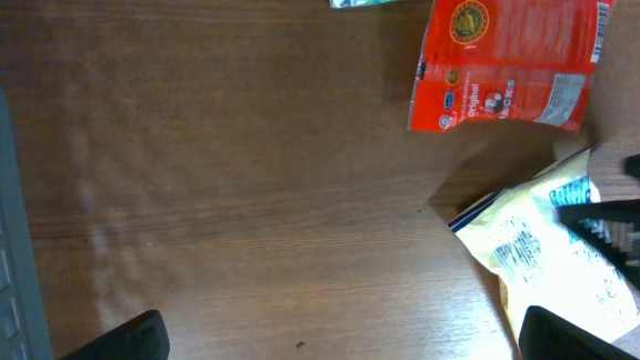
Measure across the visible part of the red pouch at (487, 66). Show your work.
Physical size: about 14.2 cm
Edge pixels: (419, 66), (596, 66)
Size in the image = 596 - 419 = 177 px
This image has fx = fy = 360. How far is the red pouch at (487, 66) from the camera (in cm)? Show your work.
Depth = focal length * physical size / size in the image = 360 * 14.2 / 177 = 28.9 cm
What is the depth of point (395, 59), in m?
0.298
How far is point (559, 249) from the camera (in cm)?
33.0
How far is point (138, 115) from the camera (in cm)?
28.5
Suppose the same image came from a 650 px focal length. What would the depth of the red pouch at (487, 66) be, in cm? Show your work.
Depth = focal length * physical size / size in the image = 650 * 14.2 / 177 = 52.1 cm
